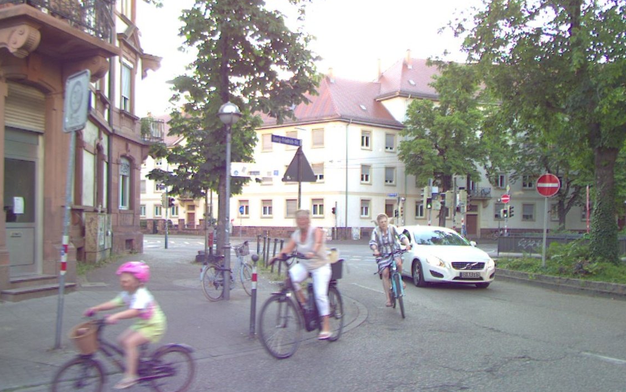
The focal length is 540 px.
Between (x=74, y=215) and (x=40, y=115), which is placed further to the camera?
(x=74, y=215)

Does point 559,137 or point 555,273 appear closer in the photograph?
point 555,273

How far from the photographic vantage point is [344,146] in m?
49.0

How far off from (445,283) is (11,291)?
958cm

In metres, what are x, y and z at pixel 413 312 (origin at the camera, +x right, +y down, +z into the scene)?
(1.61, 1.83, 9.01)

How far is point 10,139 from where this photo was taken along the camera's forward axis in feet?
31.9

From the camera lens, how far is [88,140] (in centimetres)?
1705

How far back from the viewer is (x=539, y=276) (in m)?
14.8

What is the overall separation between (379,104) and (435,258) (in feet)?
138

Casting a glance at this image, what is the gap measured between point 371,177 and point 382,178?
1.36 m

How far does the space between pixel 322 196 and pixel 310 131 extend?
5.76 meters

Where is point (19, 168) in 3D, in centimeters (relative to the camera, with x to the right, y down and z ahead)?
(-730, -66, 1292)

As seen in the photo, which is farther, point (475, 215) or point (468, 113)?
point (475, 215)

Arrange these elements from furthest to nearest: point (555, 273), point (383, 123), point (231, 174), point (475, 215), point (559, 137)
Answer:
1. point (475, 215)
2. point (383, 123)
3. point (559, 137)
4. point (555, 273)
5. point (231, 174)

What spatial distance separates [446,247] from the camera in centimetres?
1358

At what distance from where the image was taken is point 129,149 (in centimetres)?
2194

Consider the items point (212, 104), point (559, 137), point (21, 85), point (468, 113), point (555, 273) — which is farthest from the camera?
point (468, 113)

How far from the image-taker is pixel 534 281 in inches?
580

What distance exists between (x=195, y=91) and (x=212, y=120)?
134 centimetres

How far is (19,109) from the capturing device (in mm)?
9757

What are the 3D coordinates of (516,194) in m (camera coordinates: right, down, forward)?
(20.52, -0.09, 58.11)

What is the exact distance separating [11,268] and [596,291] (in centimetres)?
1246

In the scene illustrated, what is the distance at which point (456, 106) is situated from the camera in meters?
51.3
